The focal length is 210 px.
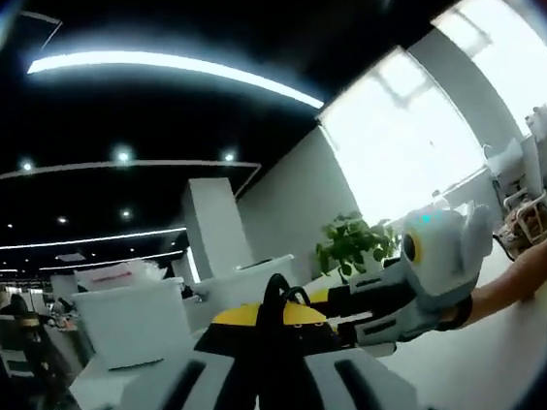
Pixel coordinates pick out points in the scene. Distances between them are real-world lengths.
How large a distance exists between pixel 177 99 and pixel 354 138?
2.313 metres

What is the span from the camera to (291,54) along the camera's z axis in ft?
6.187

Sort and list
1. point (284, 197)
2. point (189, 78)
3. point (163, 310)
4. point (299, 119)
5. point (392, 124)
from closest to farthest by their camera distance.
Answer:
point (163, 310) → point (189, 78) → point (392, 124) → point (299, 119) → point (284, 197)

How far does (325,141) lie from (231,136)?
1.405 meters

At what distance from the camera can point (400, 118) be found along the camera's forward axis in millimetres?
2031

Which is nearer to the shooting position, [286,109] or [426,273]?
[426,273]

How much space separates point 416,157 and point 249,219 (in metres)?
3.500

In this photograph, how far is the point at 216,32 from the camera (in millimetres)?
1370

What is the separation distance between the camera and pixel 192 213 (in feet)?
9.928

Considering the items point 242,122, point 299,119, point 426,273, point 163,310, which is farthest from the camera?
point 299,119

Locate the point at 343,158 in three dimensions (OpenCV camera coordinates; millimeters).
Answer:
(996, -656, 2731)

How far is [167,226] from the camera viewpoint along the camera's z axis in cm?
455.9

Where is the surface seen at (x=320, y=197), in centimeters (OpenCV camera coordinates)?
(70.9, -11.6, 303.7)

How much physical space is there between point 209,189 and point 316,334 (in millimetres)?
3332

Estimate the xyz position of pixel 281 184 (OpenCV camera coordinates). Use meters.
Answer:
(0.149, -0.366, 3.680)

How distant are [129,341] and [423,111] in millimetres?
3049

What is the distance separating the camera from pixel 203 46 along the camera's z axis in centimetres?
146.1

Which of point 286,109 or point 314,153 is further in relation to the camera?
point 314,153

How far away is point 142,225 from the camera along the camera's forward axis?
405.6 cm

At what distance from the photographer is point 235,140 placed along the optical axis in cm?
296.7

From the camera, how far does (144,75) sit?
144.7cm

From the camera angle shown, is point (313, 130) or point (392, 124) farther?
point (313, 130)

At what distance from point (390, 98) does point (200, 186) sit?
3089mm
